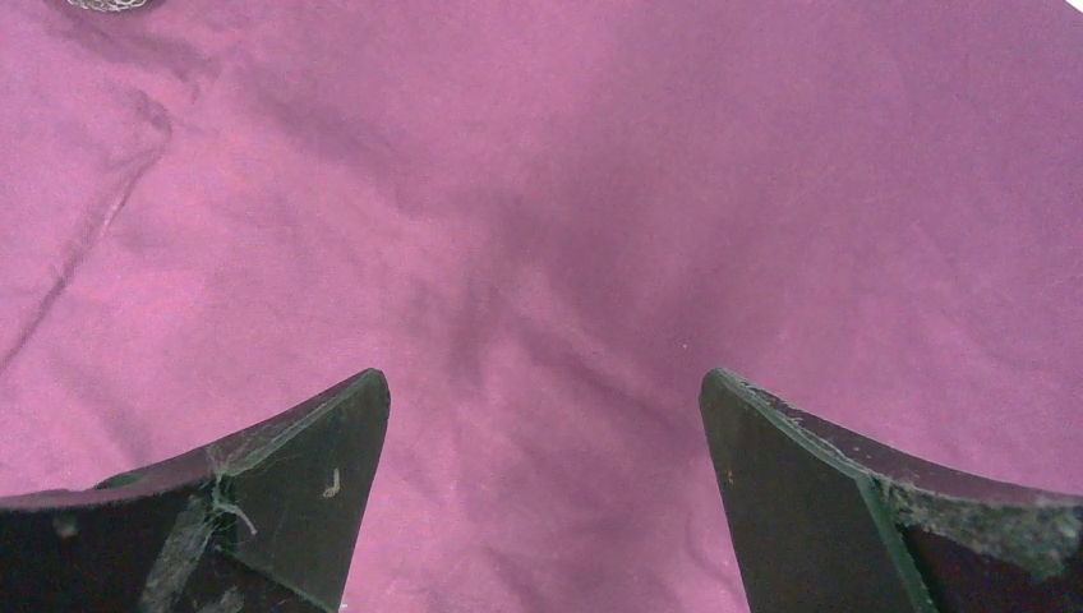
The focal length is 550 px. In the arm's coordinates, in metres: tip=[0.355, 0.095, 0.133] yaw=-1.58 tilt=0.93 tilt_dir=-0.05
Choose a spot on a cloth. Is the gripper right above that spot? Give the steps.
Cloth: at (535, 203)
Going straight down, the gripper lands at: (533, 363)
Offset right in the picture ≈ 0.001 m
Offset up in the picture ≈ 0.080 m
Picture right, in the arm's axes = (cos(yaw), sin(yaw)) = (cos(-1.58), sin(-1.58)) = (-0.009, -1.000)
Picture up, in the arm's axes = (-sin(yaw), cos(yaw)) = (1.000, -0.009)
Move = offset right × picture right + offset up × picture up = 0.001 × (-0.009, -1.000) + 0.080 × (1.000, -0.009) = (0.080, -0.002) m
Goal = tip + move = (0.355, 0.095) + (0.080, -0.002) = (0.435, 0.093) m
Length of the move = √(0.080² + (-0.002)²) = 0.080 m
Lined up (within 0.02 m)? 0.080 ≥ 0.02, so no
